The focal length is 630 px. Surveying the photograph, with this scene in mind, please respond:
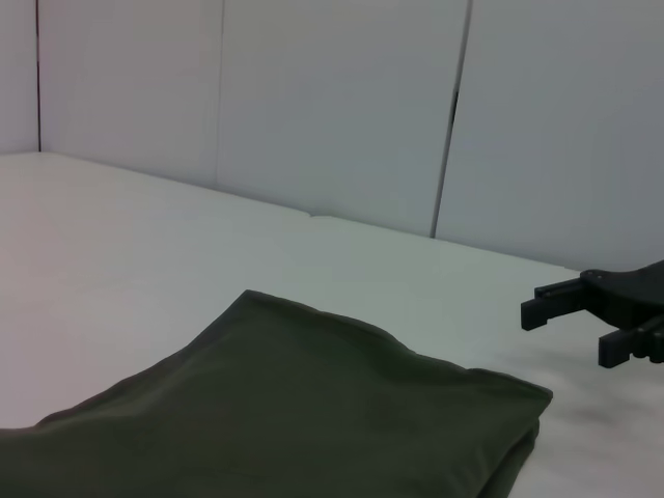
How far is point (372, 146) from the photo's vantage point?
2.730 ft

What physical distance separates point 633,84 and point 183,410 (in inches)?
23.02

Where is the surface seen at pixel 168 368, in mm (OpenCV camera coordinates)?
(-105, 79, 429)

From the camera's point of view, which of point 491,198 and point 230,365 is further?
point 491,198

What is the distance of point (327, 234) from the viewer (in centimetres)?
79.8

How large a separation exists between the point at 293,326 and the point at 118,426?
18.0cm

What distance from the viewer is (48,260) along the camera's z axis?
23.92 inches

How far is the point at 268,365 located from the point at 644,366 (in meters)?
0.31

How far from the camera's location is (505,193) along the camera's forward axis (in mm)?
776

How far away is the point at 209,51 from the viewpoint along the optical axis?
900 millimetres

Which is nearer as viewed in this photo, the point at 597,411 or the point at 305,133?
the point at 597,411

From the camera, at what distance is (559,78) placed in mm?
713

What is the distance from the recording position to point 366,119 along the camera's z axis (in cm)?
82.5

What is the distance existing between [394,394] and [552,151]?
17.14 inches

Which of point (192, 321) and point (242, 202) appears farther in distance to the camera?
point (242, 202)

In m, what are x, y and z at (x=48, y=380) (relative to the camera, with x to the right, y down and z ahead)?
(-0.175, 0.081, 0.405)

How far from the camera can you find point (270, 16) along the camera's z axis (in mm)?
844
